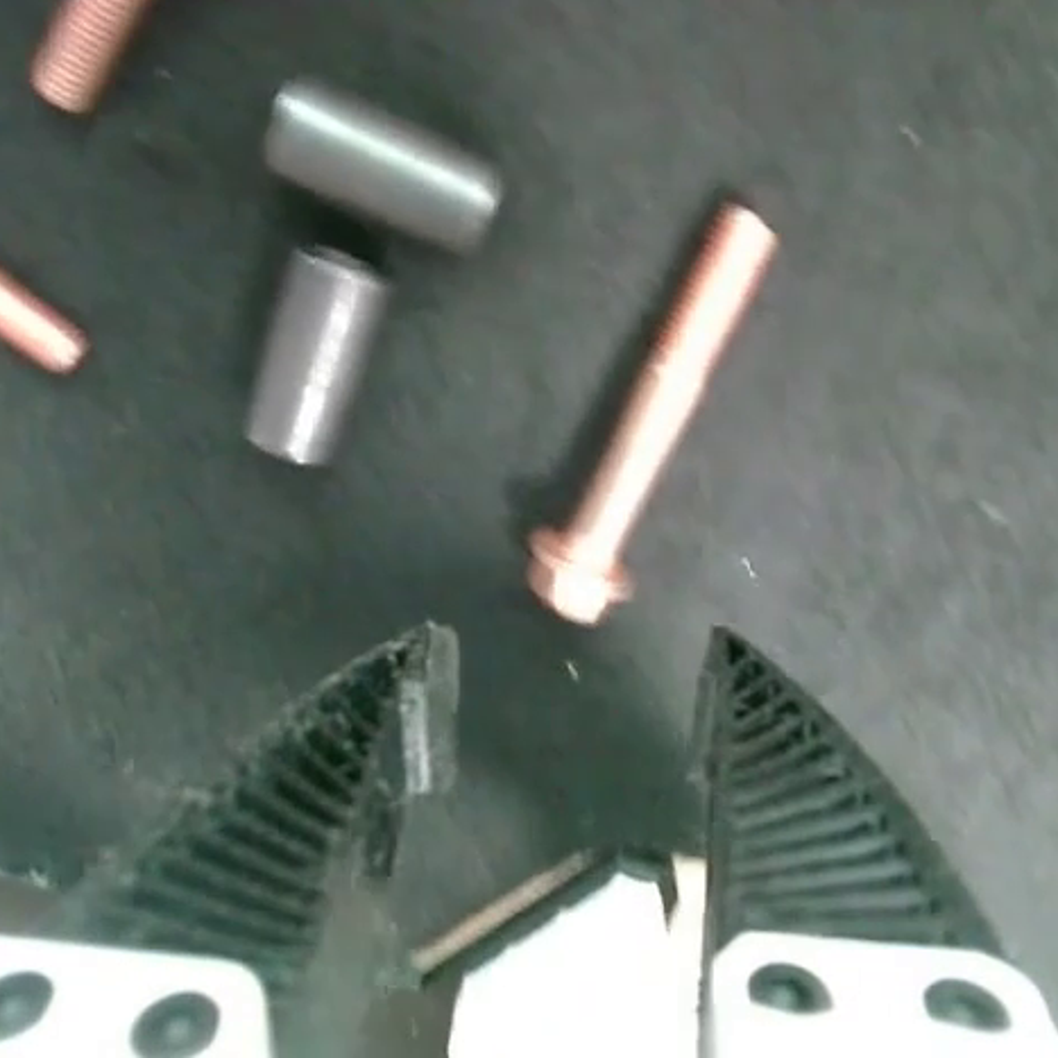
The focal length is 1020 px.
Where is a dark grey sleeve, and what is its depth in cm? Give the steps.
Position in the image: (316, 354)
Edge pixels: (280, 456), (346, 256)
Apparent span = √((346 - 280)² + (456 - 256)²) = 211 px
Real span ≈ 3.6 cm
Depth = focal length · real span / apparent span = 1020 · 3.6 / 211 = 17.4 cm
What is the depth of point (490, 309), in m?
0.18
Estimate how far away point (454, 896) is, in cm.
22.7
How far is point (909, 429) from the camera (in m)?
0.18
